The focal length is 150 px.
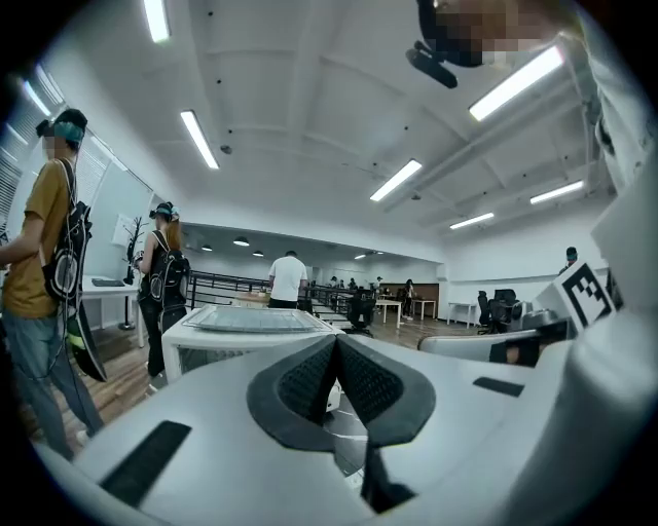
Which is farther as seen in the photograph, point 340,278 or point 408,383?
point 340,278

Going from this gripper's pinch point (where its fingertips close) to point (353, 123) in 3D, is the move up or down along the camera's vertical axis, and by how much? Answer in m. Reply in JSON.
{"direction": "up", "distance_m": 2.366}

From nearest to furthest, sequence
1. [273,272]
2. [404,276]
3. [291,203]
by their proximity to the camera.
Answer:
[273,272] < [291,203] < [404,276]

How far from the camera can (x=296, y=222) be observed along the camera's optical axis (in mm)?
3554

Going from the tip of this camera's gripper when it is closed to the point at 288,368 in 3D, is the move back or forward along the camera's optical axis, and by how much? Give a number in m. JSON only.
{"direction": "back", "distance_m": 0.046}

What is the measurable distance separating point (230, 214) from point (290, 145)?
6.573ft

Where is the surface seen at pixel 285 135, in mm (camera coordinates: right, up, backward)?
(-857, 2316, -2329)

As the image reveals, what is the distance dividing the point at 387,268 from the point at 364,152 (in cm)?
375.7

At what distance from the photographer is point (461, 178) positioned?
8.663 feet

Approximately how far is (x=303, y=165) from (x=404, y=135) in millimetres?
2053

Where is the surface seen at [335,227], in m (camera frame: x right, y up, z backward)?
(0.092, 0.833, -3.816)

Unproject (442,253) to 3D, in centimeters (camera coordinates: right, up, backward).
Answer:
(410.6, 28.3, -506.3)

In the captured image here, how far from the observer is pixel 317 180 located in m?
3.360

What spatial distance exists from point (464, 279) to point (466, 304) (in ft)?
2.789

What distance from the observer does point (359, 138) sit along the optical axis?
2.363 metres

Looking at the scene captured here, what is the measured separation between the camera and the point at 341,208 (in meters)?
3.866

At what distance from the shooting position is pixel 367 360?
7.4 centimetres

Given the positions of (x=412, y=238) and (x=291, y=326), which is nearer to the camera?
(x=291, y=326)

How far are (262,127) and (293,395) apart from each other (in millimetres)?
3453

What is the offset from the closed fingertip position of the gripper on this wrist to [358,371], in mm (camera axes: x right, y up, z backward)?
(8, -12, 30)

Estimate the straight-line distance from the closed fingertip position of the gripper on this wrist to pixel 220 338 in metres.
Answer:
0.278

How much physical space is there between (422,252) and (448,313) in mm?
2451

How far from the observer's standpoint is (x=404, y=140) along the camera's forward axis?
2219mm

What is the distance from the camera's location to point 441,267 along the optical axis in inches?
201.68

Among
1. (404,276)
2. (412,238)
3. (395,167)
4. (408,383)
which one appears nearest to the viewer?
(408,383)

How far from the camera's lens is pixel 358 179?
3.235 meters

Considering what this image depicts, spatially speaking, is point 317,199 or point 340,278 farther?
point 340,278
